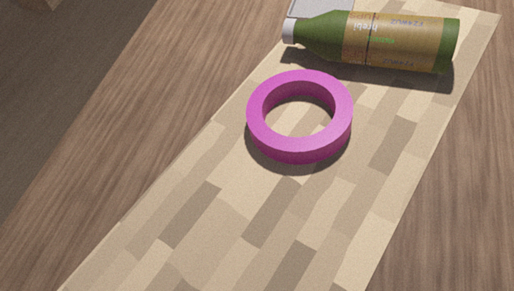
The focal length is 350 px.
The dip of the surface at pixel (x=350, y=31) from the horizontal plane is 38°.
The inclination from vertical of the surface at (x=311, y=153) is 1°.
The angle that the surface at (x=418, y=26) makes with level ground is 14°.
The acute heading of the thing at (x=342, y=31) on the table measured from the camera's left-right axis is 19°.
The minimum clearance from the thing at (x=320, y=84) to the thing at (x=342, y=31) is 27 millimetres.
